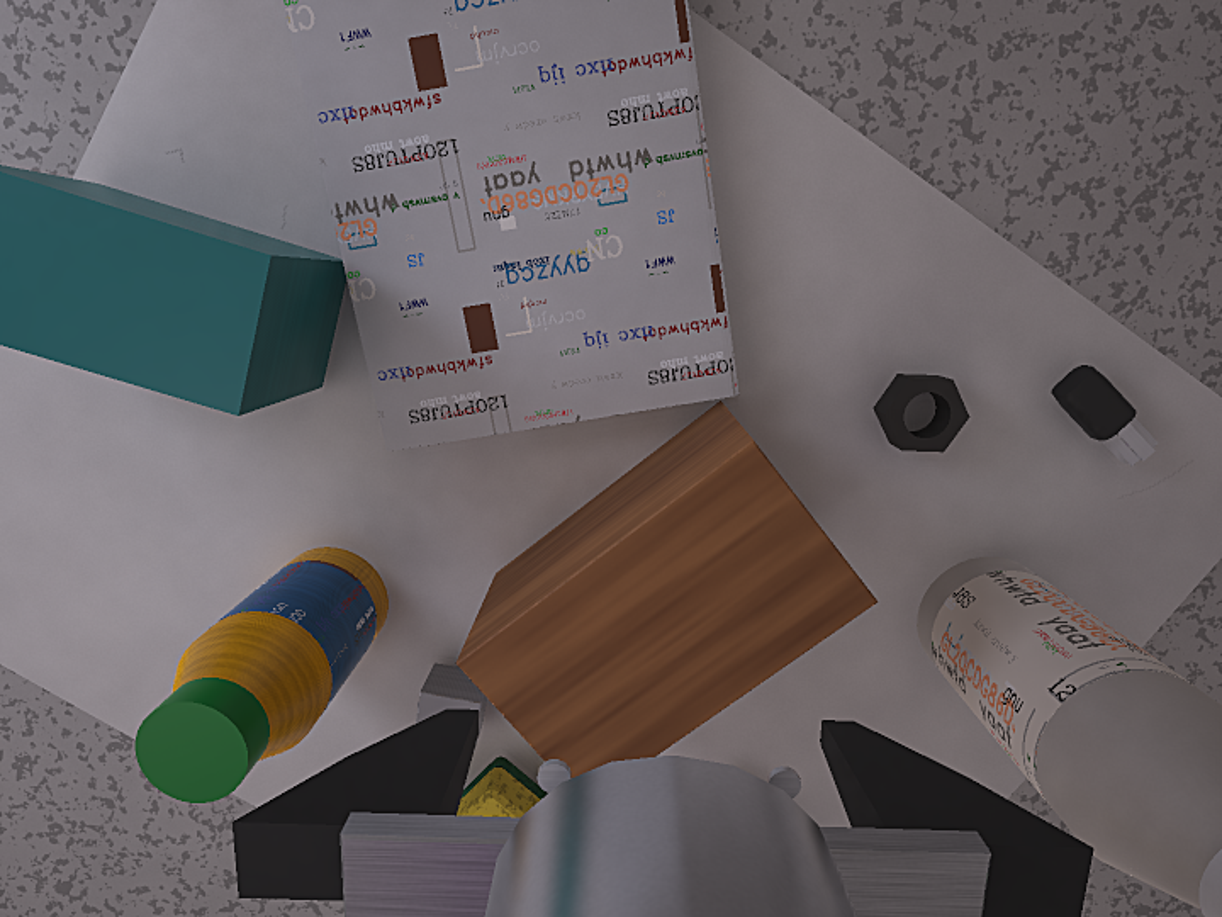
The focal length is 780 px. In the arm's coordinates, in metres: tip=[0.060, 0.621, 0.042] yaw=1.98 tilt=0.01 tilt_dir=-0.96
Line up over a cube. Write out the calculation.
Cube: pixel (450, 693)
Going straight down, the gripper lands at: (643, 613)
Gap right in the picture ≈ -0.069 m
Gap up in the picture ≈ -0.058 m
Picture right, in the arm's axes = (cos(yaw), sin(yaw)) = (cos(1.98), sin(1.98)) = (-0.398, 0.917)
Picture up, in the arm's axes = (-sin(yaw), cos(yaw)) = (-0.917, -0.398)
Move = gap right × picture right + gap up × picture up = -0.069 × (-0.398, 0.917) + (-0.058) × (-0.917, -0.398) = (0.081, -0.040) m
New position = tip + move = (0.060, 0.621) + (0.081, -0.040) = (0.141, 0.581) m
Length of the move = √(0.081² + (-0.040)²) = 0.090 m
Already lined up (within 0.02 m)? 0.090 ≥ 0.02, so no
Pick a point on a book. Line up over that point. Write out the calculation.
Book: pixel (518, 208)
Going straight down, the gripper lands at: (643, 613)
Gap right in the picture ≈ -0.043 m
Gap up in the picture ≈ 0.116 m
Picture right, in the arm's axes = (cos(yaw), sin(yaw)) = (cos(1.98), sin(1.98)) = (-0.398, 0.917)
Picture up, in the arm's axes = (-sin(yaw), cos(yaw)) = (-0.917, -0.398)
Move = gap right × picture right + gap up × picture up = -0.043 × (-0.398, 0.917) + 0.116 × (-0.917, -0.398) = (-0.089, -0.086) m
New position = tip + move = (0.060, 0.621) + (-0.089, -0.086) = (-0.029, 0.535) m
Length of the move = √((-0.089)² + (-0.086)²) = 0.124 m
Already lined up (within 0.02 m)? 0.124 ≥ 0.02, so no
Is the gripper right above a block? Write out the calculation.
Block: pixel (659, 601)
Going straight down, the gripper lands at: (643, 613)
Gap right in the picture ≈ 0.005 m
Gap up in the picture ≈ 0.003 m
Picture right, in the arm's axes = (cos(yaw), sin(yaw)) = (cos(1.98), sin(1.98)) = (-0.398, 0.917)
Picture up, in the arm's axes = (-sin(yaw), cos(yaw)) = (-0.917, -0.398)
Move = gap right × picture right + gap up × picture up = 0.005 × (-0.398, 0.917) + 0.003 × (-0.917, -0.398) = (-0.005, 0.003) m
New position = tip + move = (0.060, 0.621) + (-0.005, 0.003) = (0.055, 0.624) m
Length of the move = √((-0.005)² + 0.003²) = 0.006 m
Lined up (within 0.02 m)? 0.006 < 0.02, so yes
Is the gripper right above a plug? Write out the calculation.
Plug: pixel (1104, 413)
Going straight down, the gripper lands at: (643, 613)
Gap right in the picture ≈ 0.160 m
Gap up in the picture ≈ 0.053 m
Picture right, in the arm's axes = (cos(yaw), sin(yaw)) = (cos(1.98), sin(1.98)) = (-0.398, 0.917)
Picture up, in the arm's axes = (-sin(yaw), cos(yaw)) = (-0.917, -0.398)
Move = gap right × picture right + gap up × picture up = 0.160 × (-0.398, 0.917) + 0.053 × (-0.917, -0.398) = (-0.112, 0.126) m
New position = tip + move = (0.060, 0.621) + (-0.112, 0.126) = (-0.052, 0.747) m
Length of the move = √((-0.112)² + 0.126²) = 0.169 m
Lined up (within 0.02 m)? 0.169 ≥ 0.02, so no
